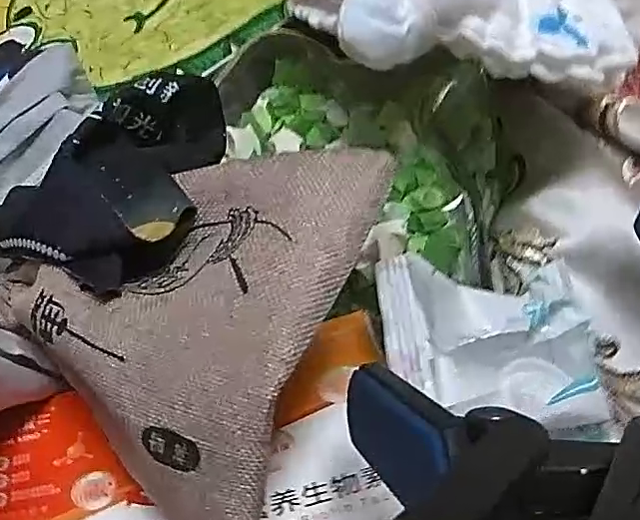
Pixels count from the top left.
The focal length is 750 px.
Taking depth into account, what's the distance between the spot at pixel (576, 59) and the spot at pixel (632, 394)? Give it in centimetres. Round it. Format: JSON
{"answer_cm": 11}
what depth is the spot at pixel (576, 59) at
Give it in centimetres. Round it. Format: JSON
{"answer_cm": 22}
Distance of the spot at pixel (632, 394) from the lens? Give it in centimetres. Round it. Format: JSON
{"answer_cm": 23}
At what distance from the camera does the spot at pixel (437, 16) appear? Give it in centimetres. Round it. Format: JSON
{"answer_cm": 22}
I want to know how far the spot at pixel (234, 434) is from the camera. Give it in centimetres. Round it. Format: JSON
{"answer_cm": 15}
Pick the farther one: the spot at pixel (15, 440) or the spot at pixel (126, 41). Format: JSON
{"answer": "spot at pixel (126, 41)"}
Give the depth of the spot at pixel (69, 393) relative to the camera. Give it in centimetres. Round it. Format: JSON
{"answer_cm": 22}
